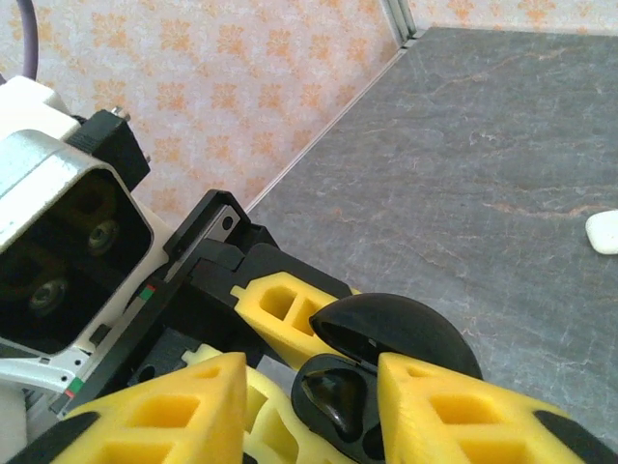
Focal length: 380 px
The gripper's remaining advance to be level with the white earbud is 10.4 in.
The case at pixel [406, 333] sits 1.0 in from the gripper's fingertips.
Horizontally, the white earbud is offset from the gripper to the right.
